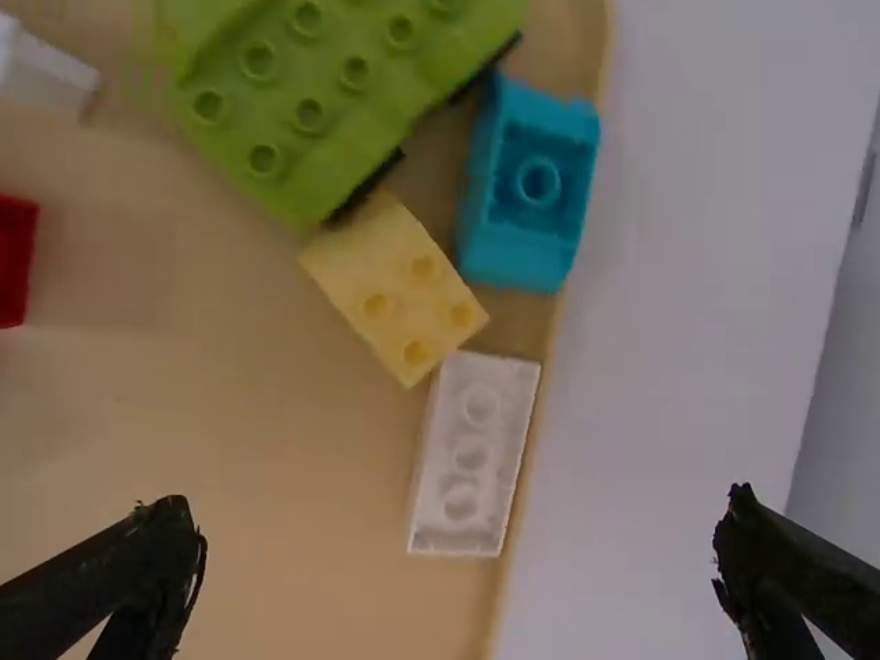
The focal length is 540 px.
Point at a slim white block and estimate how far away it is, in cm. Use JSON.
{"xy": [473, 455], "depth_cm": 16.9}
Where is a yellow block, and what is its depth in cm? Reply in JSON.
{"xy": [393, 289], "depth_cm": 14.5}
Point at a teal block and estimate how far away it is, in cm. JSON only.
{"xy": [528, 187], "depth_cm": 15.5}
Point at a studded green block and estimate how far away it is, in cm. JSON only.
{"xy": [297, 103], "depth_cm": 13.0}
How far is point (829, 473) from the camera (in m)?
0.23
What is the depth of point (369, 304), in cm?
14.4
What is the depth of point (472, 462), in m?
0.17
